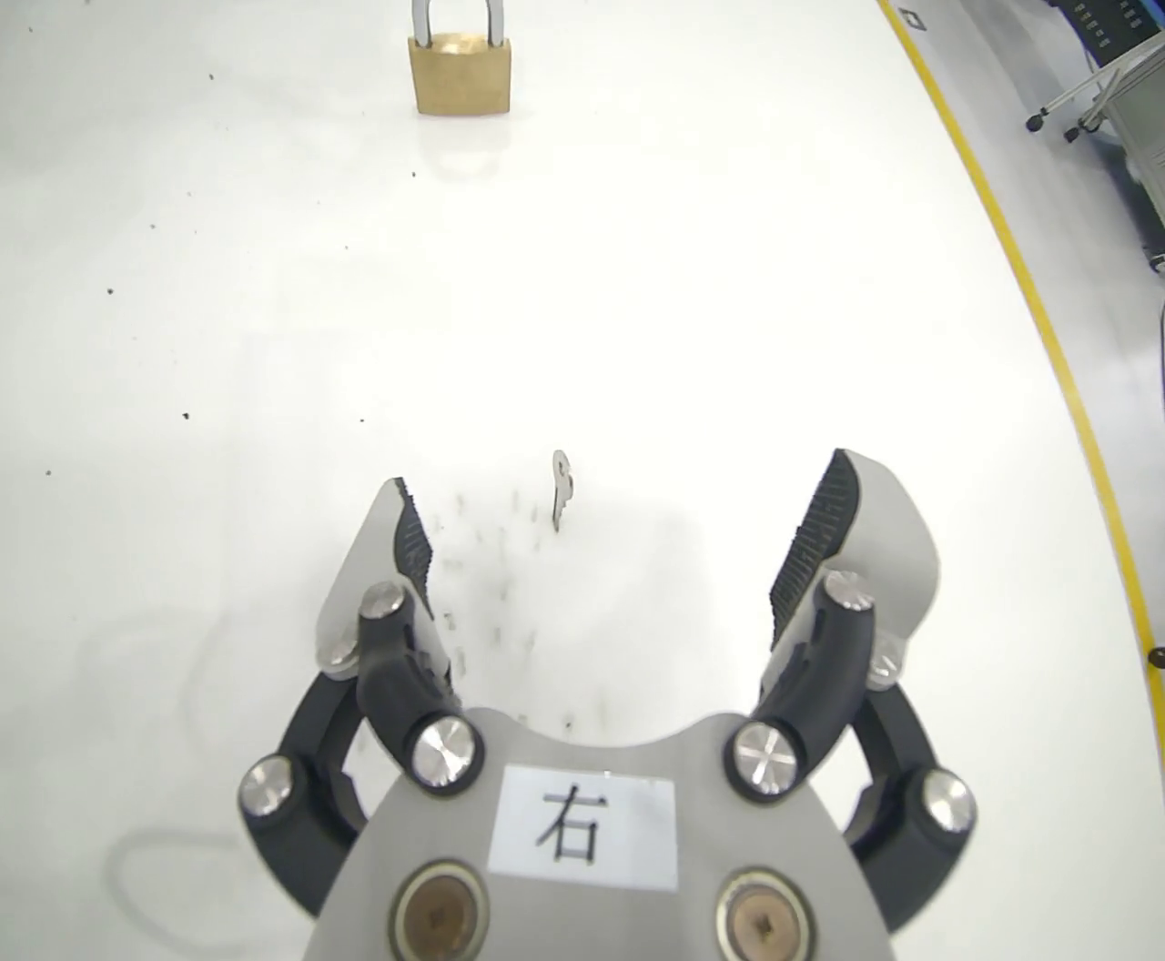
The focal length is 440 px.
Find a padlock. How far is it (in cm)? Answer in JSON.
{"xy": [461, 67], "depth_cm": 18.6}
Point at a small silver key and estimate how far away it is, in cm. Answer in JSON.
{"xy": [562, 487], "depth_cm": 18.2}
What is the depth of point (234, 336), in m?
0.17
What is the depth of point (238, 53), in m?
0.20
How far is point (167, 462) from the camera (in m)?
0.15
